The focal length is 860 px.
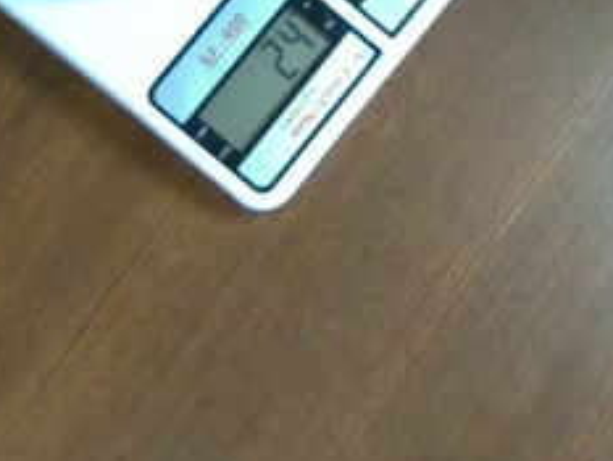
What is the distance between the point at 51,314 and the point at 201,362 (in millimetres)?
58

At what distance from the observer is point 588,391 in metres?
0.327

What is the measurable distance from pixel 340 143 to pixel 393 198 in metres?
0.028

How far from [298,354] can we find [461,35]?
13.5cm

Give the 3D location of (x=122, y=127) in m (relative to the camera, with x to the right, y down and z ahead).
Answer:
(-0.070, -0.039, 0.316)

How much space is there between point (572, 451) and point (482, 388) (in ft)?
0.131

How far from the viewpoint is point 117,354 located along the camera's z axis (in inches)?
12.25

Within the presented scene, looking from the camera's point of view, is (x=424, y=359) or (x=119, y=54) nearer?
(x=119, y=54)

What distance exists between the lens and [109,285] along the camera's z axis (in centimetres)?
31.2

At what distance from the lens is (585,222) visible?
330mm

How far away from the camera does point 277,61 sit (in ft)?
0.999

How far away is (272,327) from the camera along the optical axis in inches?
12.49

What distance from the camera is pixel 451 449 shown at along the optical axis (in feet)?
1.053

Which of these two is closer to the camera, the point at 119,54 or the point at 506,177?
the point at 119,54

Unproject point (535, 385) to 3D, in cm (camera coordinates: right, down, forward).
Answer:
(8.3, 5.7, 32.5)

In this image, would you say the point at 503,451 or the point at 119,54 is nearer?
the point at 119,54

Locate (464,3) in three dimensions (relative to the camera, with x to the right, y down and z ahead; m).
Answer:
(0.059, -0.086, 0.331)

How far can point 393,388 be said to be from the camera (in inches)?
12.60

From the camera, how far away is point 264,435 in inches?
12.39

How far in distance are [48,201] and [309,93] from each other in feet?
0.342

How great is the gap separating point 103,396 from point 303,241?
0.093 metres
